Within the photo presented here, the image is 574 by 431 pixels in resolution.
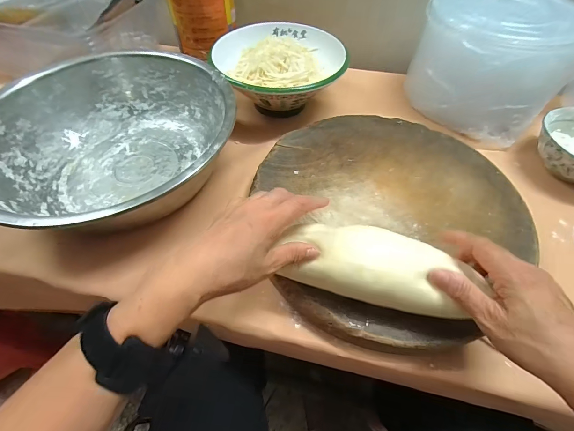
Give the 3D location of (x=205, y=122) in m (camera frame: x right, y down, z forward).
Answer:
(-0.141, -0.161, 0.498)

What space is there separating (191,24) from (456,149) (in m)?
0.517

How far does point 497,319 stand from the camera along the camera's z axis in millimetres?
219

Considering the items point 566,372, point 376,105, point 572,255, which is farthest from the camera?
point 376,105

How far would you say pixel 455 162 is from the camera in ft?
1.384

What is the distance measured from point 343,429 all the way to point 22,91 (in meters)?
1.051

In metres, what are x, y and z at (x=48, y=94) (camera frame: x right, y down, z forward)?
(-0.377, -0.191, 0.457)

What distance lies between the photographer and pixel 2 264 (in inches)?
14.77

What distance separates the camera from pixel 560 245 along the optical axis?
395 mm

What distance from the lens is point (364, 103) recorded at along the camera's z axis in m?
0.637

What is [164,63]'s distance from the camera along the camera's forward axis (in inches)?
18.90

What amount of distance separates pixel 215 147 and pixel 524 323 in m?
0.331

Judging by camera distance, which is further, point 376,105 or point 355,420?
point 355,420

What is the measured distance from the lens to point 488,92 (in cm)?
44.3

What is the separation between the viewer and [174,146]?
49.9 centimetres

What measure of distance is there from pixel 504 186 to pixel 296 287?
0.327 metres

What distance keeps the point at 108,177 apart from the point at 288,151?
286mm

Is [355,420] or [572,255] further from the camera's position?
[355,420]

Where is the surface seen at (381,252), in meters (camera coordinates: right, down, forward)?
(0.085, 0.033, 0.258)

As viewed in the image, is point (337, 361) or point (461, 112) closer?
point (337, 361)

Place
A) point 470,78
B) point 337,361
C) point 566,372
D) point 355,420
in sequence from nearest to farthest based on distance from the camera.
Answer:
point 566,372 → point 337,361 → point 470,78 → point 355,420

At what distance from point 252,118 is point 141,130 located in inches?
7.97

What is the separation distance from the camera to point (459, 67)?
0.459 m
